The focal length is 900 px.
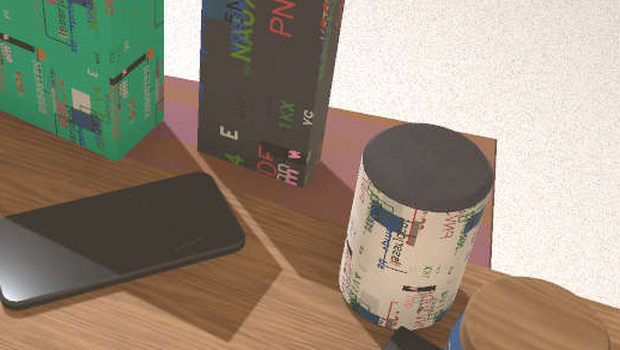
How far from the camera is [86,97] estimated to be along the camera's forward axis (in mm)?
614

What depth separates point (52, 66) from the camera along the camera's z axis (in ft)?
2.008

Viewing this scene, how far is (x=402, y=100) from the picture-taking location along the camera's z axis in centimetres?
215.3

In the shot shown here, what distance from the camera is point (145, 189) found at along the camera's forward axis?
0.610 m

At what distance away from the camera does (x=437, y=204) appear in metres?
0.482

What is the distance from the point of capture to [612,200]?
1.961m

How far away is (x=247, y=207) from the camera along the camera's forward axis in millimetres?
620

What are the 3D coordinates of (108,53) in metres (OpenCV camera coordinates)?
(-0.131, -0.079, 0.579)

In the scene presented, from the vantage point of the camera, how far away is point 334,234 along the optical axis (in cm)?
61.0

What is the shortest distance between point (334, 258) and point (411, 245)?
10.3 cm

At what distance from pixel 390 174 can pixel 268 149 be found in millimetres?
158

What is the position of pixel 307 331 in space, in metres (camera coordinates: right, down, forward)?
(-0.002, 0.095, 0.546)

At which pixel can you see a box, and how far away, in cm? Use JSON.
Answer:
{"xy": [268, 41], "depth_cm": 57.6}

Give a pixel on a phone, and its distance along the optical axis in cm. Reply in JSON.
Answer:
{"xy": [109, 239], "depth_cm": 57.3}
